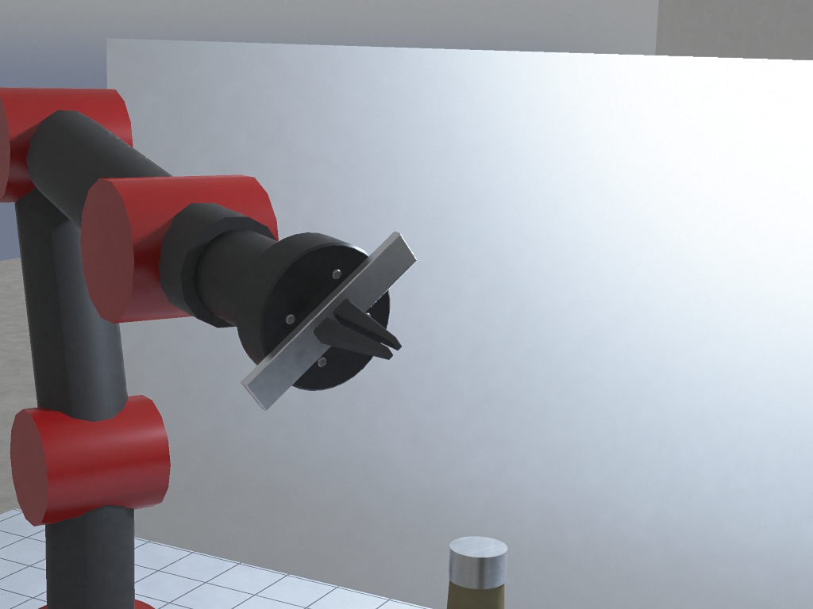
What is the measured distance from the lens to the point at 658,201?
3.928 feet

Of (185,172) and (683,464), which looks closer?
(683,464)

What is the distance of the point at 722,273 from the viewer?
118.0cm

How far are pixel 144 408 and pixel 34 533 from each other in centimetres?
38.0

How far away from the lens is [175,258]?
763 mm

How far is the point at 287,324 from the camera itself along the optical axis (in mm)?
682

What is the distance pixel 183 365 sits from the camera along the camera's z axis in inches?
57.97

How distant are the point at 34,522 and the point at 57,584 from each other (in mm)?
55

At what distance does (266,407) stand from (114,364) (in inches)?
14.30

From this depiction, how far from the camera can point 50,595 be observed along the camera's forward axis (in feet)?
3.346

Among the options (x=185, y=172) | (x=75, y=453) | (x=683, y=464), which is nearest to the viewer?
(x=75, y=453)

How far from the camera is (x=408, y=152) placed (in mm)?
1305

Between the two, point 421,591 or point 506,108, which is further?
point 421,591

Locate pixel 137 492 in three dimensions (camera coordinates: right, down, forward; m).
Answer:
(-0.201, 0.141, 1.003)

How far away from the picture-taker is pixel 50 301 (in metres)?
0.994

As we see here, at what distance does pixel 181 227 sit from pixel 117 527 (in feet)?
1.080

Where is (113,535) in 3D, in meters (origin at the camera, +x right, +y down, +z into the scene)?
(-0.220, 0.174, 1.007)

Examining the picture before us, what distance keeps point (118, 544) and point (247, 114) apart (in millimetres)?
534

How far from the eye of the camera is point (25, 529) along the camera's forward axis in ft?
4.381

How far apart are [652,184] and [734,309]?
0.435 feet

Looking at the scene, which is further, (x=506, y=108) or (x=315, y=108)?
(x=315, y=108)

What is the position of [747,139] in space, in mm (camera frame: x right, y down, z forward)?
(294, -142, 1153)

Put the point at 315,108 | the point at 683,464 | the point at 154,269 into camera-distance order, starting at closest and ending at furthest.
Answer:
the point at 154,269 < the point at 683,464 < the point at 315,108
